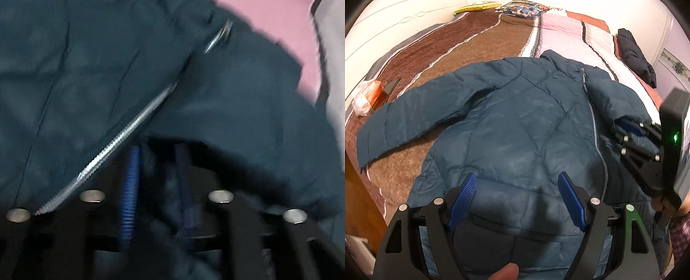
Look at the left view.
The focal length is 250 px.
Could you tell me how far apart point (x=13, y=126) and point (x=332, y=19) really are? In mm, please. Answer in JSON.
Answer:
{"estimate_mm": 1089}
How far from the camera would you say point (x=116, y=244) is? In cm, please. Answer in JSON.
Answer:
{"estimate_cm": 7}
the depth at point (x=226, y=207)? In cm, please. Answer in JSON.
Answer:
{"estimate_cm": 8}
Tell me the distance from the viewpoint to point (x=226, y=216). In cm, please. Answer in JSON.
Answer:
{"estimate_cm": 7}
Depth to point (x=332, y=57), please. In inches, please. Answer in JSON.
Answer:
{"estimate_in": 22}
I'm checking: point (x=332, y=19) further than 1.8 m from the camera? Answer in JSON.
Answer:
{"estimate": false}
